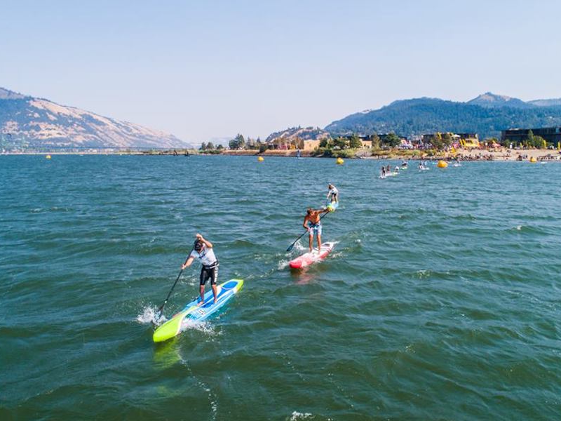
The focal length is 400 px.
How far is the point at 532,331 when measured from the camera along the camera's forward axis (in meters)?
13.8

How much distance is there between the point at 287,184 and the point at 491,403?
5543cm

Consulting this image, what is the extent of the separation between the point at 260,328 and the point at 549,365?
898 cm

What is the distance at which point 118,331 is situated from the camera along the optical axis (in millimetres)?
14126

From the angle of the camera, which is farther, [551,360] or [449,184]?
[449,184]

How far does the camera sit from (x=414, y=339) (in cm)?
1317

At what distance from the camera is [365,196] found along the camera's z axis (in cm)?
4918

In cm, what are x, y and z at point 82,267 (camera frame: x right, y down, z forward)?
(-1031, 298, 2077)

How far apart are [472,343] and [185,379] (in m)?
9.08

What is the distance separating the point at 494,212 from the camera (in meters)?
36.4

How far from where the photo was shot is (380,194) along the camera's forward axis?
51.2 meters

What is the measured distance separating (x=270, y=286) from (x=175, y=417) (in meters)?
9.16

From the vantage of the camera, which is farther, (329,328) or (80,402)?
(329,328)

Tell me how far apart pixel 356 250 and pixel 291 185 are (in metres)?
39.8

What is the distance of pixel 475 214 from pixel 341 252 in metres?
18.1

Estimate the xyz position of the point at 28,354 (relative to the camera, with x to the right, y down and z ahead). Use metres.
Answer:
(-8.01, 4.58, 12.68)

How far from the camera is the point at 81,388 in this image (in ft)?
35.6

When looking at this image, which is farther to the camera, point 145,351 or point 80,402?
point 145,351

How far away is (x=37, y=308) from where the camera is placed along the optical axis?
1601cm

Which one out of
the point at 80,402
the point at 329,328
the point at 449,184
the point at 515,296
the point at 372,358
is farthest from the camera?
the point at 449,184

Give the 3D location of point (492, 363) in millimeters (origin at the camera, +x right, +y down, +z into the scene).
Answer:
(6279, 4516, 11885)

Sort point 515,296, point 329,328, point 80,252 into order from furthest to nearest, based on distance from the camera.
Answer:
point 80,252
point 515,296
point 329,328

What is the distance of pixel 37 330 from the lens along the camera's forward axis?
1413cm
